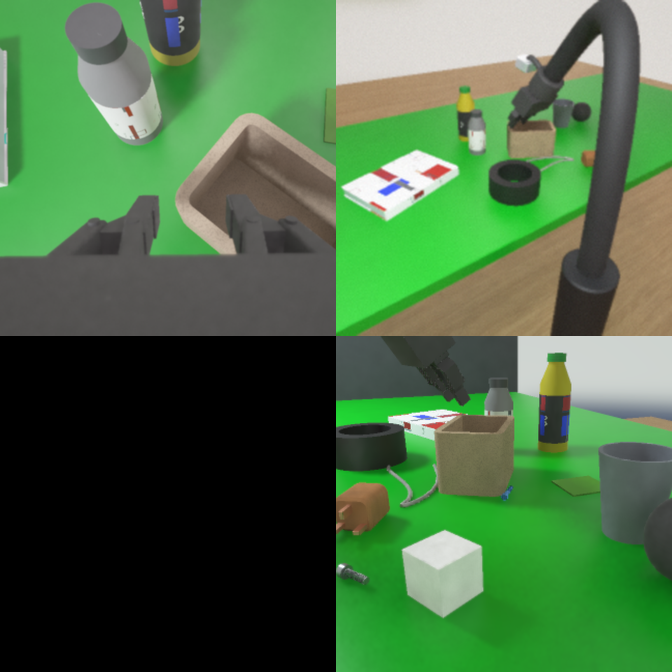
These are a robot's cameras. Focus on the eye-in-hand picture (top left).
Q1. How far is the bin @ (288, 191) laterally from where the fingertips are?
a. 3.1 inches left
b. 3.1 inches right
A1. b

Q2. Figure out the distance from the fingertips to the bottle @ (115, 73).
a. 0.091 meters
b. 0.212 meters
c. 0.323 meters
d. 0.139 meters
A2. a

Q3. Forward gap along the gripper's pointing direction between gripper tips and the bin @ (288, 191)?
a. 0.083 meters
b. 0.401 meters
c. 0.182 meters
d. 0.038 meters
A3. a

